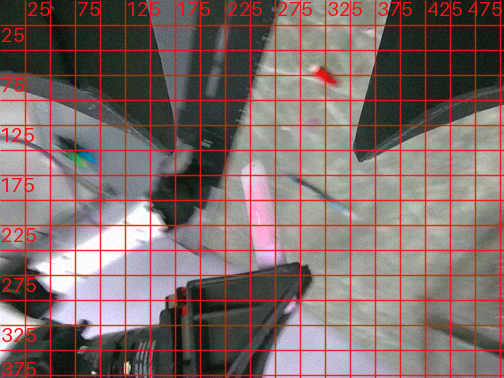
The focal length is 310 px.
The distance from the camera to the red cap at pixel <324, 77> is 41.0 cm.
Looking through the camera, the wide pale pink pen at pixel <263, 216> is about 23.8 cm away.
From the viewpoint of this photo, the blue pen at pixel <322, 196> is 53.0 cm away.
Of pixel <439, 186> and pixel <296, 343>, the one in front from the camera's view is pixel <439, 186>.
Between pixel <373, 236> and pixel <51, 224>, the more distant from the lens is pixel <51, 224>.
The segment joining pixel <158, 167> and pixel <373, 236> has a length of 47.4 cm.
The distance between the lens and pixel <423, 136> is 40.5 cm.
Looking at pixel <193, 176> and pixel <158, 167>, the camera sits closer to pixel <193, 176>.
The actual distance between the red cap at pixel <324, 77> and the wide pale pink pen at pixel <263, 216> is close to 25.6 cm.
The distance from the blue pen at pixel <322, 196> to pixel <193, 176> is 24.5 cm.
